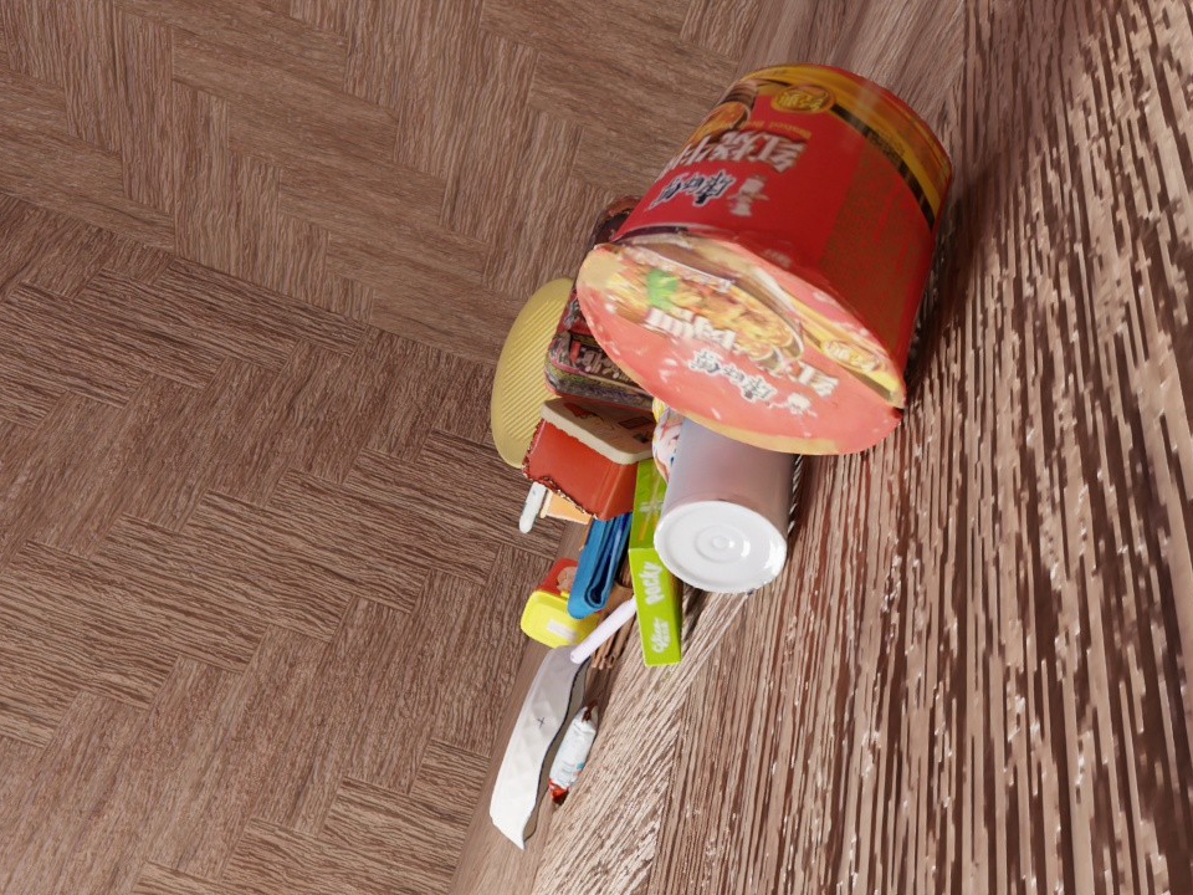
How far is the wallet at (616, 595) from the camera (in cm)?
106.3
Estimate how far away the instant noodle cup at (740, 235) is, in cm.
46.6
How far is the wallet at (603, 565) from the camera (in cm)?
105.5
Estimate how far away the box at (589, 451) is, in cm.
91.7
